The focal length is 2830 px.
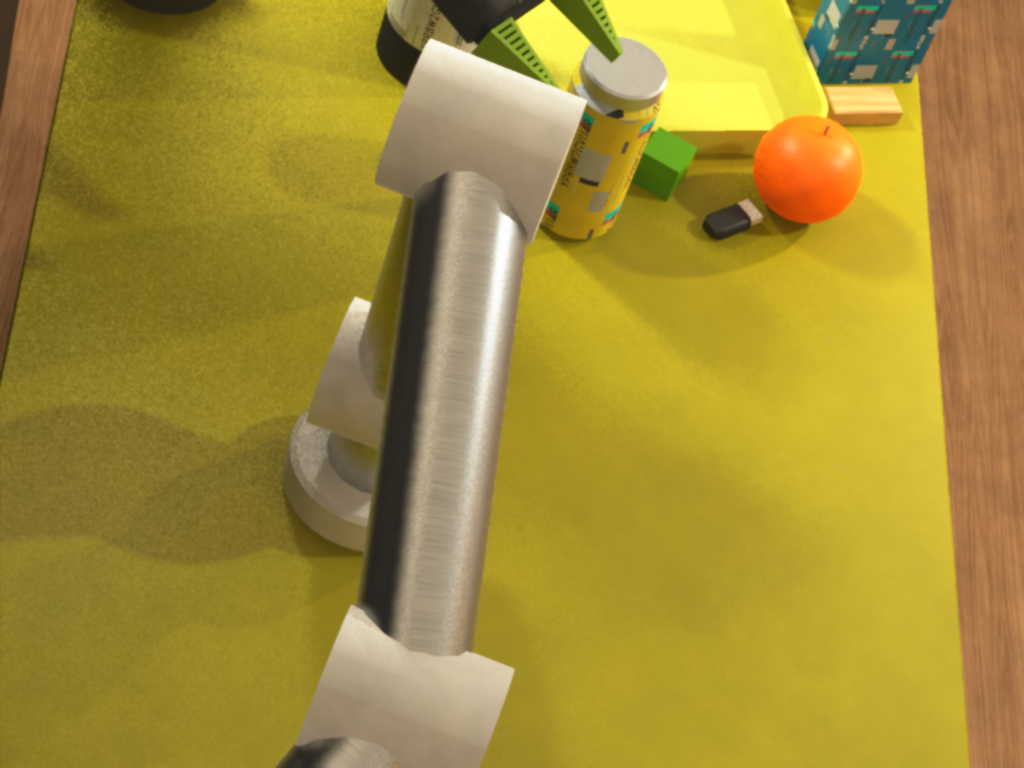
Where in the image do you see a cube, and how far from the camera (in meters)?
(663, 164), 2.107 meters

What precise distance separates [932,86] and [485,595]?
1.70 m

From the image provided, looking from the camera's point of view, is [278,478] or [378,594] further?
[278,478]

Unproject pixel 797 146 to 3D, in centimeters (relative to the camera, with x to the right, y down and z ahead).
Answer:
(21.2, -17.6, 209.9)

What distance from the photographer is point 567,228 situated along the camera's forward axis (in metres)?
2.07

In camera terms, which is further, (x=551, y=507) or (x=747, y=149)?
(x=747, y=149)

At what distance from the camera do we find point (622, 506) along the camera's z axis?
193.4cm

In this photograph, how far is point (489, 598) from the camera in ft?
6.09

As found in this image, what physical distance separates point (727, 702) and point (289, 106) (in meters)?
0.57

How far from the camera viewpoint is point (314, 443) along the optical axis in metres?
1.86

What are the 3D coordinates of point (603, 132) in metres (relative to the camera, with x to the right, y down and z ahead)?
(0.064, -0.177, 1.990)

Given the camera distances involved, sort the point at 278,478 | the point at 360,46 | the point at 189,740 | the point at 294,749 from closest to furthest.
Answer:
1. the point at 294,749
2. the point at 189,740
3. the point at 278,478
4. the point at 360,46

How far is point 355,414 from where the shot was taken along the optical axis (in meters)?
1.78

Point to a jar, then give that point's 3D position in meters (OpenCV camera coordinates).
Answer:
(606, 137), at (0.067, -0.174, 1.993)

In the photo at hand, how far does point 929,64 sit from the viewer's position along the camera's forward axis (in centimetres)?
342.1

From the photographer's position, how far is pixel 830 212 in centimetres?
211.7

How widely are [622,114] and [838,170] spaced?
206mm

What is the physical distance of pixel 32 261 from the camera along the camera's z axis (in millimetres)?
1941

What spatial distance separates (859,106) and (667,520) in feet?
1.50
